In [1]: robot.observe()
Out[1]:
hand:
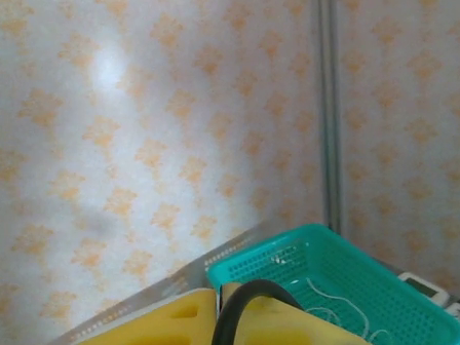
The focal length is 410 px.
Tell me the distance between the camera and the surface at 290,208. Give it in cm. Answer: 93.1 centimetres
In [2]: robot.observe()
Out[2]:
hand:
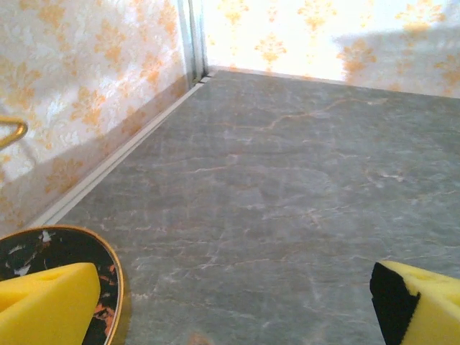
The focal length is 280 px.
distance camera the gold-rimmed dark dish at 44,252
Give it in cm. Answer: 21.5 centimetres
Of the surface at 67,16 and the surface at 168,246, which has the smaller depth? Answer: the surface at 168,246
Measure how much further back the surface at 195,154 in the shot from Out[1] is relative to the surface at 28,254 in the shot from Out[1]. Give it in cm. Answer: 13.5 centimetres
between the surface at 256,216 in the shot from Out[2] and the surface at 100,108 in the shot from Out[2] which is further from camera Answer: the surface at 100,108 in the shot from Out[2]
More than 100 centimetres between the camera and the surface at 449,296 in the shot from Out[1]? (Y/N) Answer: N
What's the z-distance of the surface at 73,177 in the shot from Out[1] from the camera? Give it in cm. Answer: 59.8 centimetres
